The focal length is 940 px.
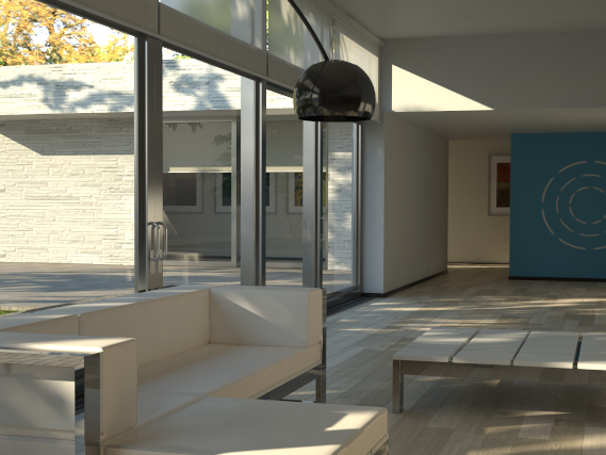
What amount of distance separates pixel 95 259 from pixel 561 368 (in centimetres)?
252

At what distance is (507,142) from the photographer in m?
17.9

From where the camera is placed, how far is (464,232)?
59.5 ft

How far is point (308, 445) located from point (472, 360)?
2.17 meters

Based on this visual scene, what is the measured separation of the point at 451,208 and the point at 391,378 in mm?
12618

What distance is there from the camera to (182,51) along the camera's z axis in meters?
6.16

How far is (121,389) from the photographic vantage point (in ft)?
9.52

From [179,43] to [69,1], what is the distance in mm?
1253

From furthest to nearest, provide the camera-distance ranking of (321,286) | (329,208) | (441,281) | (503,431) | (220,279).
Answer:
1. (441,281)
2. (329,208)
3. (321,286)
4. (220,279)
5. (503,431)

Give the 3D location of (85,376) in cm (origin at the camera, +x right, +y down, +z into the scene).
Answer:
(-61, 42, 270)

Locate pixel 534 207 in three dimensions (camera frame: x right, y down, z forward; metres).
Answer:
(3.45, -0.30, 13.98)

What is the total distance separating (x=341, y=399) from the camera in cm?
525

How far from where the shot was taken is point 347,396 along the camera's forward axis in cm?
531

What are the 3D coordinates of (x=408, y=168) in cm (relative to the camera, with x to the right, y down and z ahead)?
(140, -78, 1251)

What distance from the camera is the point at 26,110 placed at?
4552 mm

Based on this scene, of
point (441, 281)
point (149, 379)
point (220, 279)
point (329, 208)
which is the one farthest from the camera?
point (441, 281)

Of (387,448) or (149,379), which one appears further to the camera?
(149,379)

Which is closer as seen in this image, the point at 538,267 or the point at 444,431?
the point at 444,431

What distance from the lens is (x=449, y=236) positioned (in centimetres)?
1822

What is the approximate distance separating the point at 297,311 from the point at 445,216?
11.1m

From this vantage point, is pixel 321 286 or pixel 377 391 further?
pixel 321 286

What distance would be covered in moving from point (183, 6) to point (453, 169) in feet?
41.6

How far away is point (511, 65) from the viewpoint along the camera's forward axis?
10.7 m
